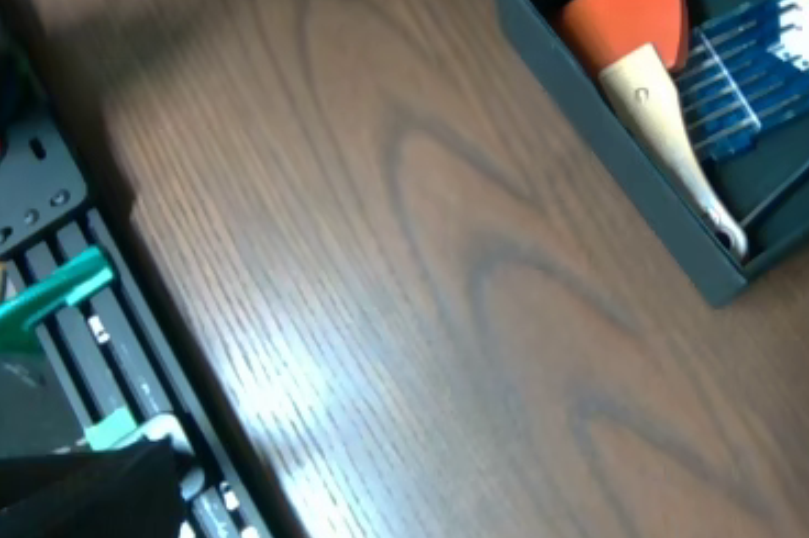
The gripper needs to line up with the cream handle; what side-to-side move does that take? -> 2.4 inches to the right
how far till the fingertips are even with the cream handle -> approximately 12.0 inches
